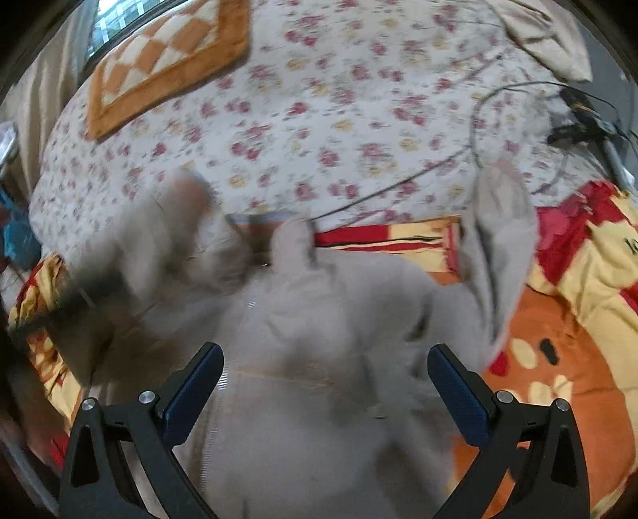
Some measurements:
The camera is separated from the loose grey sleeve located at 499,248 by 19.7 cm.
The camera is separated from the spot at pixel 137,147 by 32.3 cm.
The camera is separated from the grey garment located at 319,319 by 24.3 cm.
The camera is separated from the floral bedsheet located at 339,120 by 32.0 cm.
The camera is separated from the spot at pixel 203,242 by 36.3 cm.
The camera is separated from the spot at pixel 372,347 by 19.8 cm.
